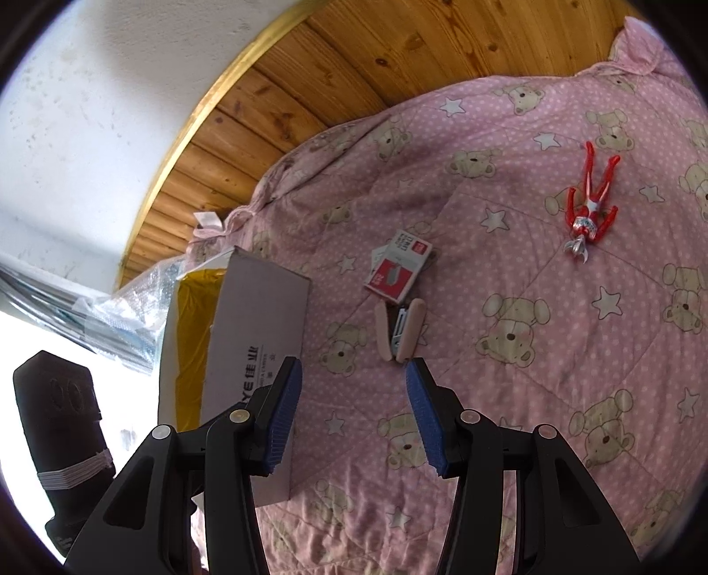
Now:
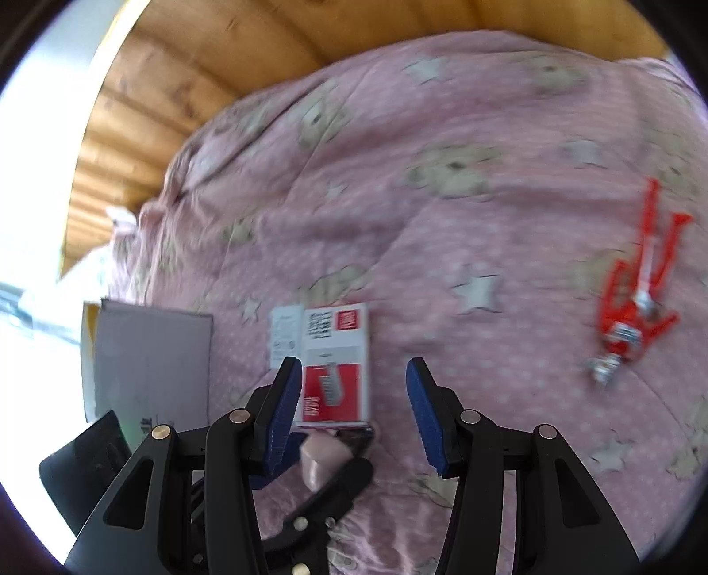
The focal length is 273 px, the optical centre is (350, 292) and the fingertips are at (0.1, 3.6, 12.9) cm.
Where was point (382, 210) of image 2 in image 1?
[436, 187]
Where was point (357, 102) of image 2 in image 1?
[414, 129]
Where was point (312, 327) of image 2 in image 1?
[399, 240]
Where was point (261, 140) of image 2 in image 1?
[346, 156]
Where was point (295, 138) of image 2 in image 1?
[375, 153]
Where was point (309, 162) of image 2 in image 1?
[385, 168]
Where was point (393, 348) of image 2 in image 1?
[452, 258]
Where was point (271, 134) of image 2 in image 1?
[354, 152]
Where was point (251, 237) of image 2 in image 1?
[347, 216]
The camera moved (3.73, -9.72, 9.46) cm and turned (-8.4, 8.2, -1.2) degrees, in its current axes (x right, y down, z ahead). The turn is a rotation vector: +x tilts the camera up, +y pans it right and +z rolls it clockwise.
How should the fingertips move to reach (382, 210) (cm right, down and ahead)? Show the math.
Same point in image 1: (436, 187)
Lens distortion: too large to triangulate
Depth by eye ≈ 16.1 cm
Right of the camera ≈ 1.9 cm
Down from the camera ≈ -5.1 cm
From the fingertips = (right, down, depth) - fingertips = (1.9, -5.1, 16.1) - (0.1, 3.6, 12.9) = (1.8, -8.7, 3.2) cm
Between the fingers? no
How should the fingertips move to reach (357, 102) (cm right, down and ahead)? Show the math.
Same point in image 1: (414, 129)
Lens distortion: too large to triangulate
Depth by eye ≈ 15.9 cm
Right of the camera ≈ 0.5 cm
Down from the camera ≈ -13.4 cm
From the fingertips = (right, down, depth) - fingertips = (0.5, -13.4, 15.9) - (0.1, 3.6, 12.9) = (0.4, -17.0, 3.0) cm
Between the fingers? no
